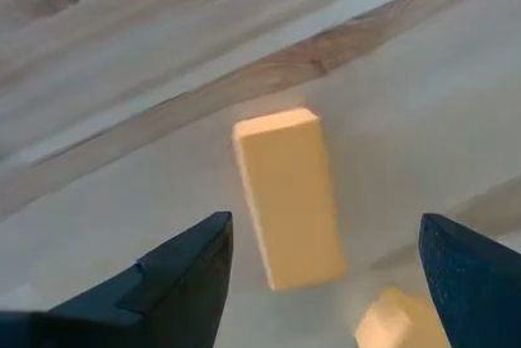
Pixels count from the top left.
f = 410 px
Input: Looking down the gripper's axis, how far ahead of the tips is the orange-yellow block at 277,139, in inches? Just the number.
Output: 1.4
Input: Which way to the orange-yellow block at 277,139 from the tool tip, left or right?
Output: left
